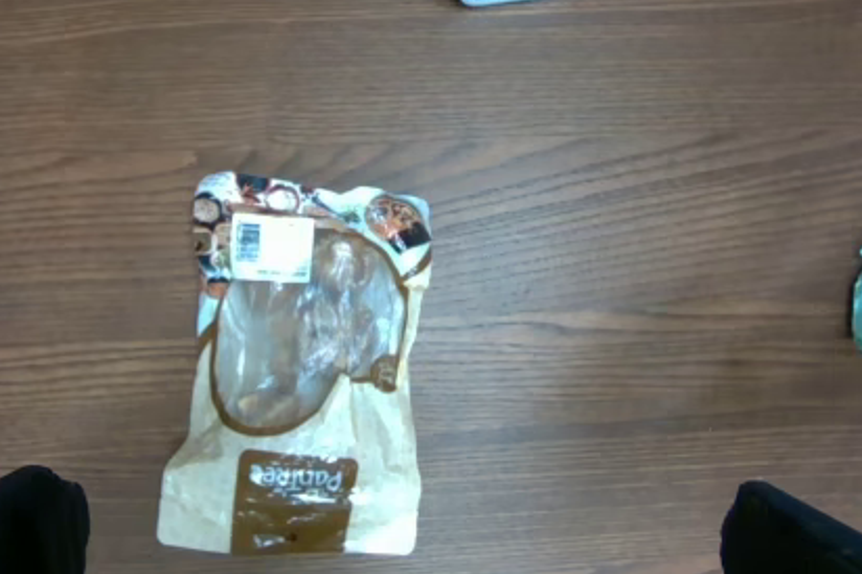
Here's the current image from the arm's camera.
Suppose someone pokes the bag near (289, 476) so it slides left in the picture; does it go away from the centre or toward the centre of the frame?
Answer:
Away from the centre
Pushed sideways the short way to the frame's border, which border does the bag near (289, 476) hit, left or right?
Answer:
Left
